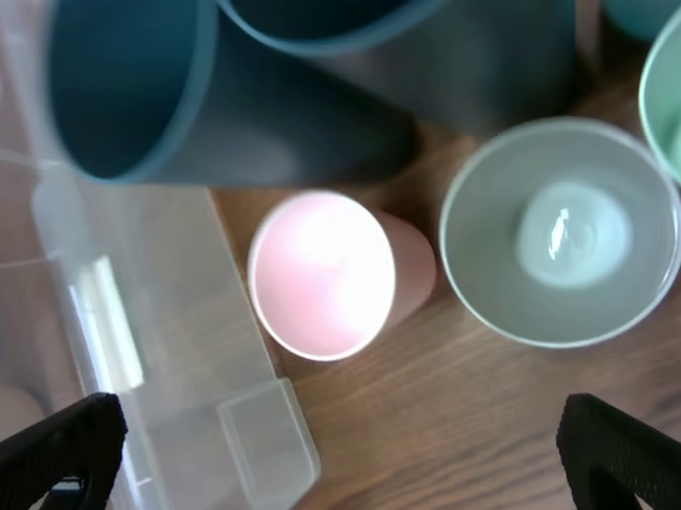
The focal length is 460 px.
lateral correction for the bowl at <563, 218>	right
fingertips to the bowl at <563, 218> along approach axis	14 cm
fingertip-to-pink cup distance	17 cm
